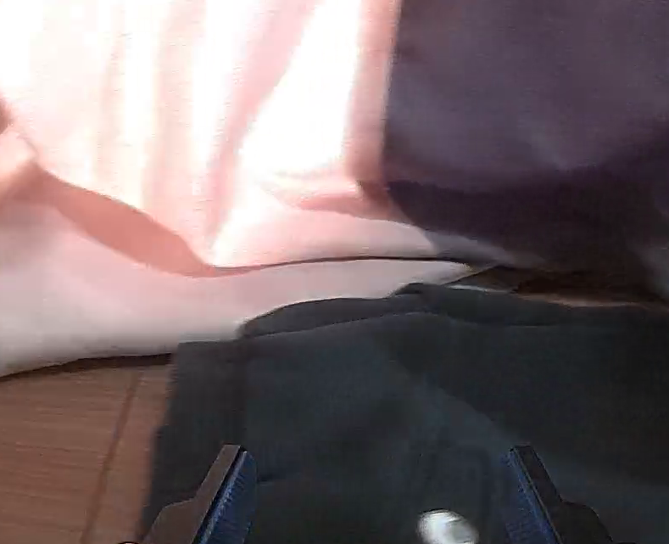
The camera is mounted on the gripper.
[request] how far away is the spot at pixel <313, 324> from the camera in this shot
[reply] Around 202 millimetres.
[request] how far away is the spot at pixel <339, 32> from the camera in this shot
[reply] Around 221 millimetres.
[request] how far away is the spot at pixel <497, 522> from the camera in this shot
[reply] Around 167 millimetres.
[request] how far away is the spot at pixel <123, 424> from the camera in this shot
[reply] Around 246 millimetres.
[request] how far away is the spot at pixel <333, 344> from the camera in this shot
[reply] Around 192 millimetres.
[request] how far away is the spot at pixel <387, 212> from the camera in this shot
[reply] Around 293 millimetres.
